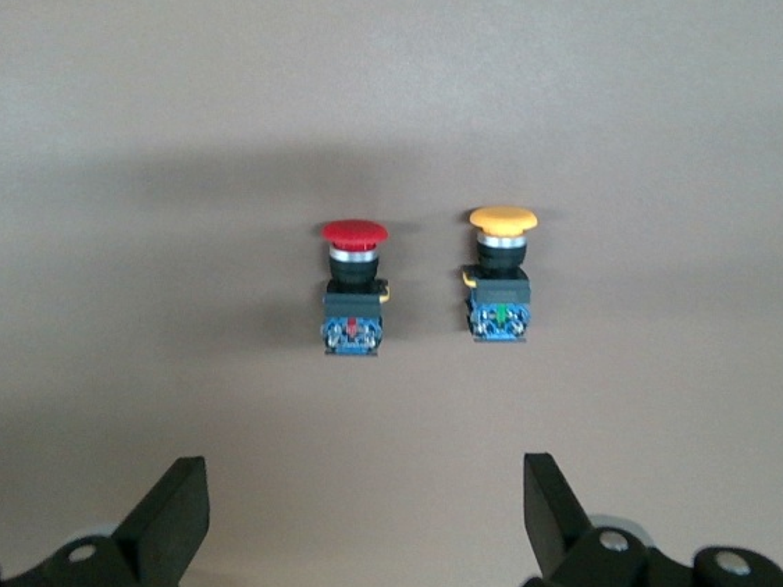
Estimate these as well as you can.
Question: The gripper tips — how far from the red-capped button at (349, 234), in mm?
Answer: 162 millimetres

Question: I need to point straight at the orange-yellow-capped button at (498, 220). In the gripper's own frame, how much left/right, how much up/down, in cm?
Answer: right by 6.8 centimetres, then up by 7.0 centimetres

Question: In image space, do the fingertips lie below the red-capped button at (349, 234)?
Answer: yes

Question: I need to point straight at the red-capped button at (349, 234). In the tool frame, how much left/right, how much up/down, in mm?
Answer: left by 17 millimetres, then up by 62 millimetres

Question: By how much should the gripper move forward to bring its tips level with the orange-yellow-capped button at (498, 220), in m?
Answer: 0.151 metres

